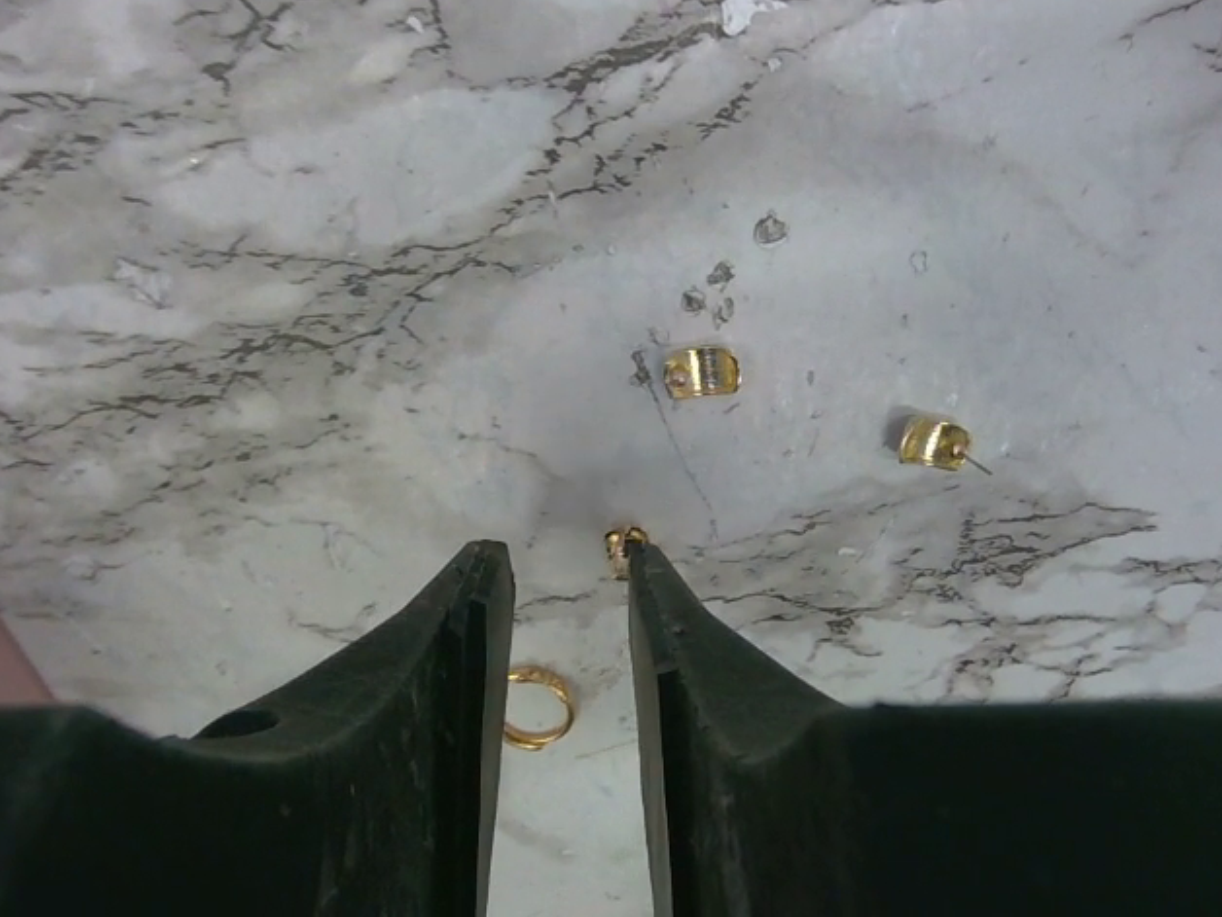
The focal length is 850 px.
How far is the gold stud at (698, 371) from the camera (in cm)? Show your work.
True size: about 1.5 cm
Edge pixels: (663, 374), (741, 368)
Apparent size = sqrt((741 - 663)^2 + (374 - 368)^2) = 78 px
Distance = focal length * true size / apparent size = 850 * 1.5 / 78 = 16.3 cm
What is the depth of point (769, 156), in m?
0.151
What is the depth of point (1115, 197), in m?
0.151
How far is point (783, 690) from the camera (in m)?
0.082
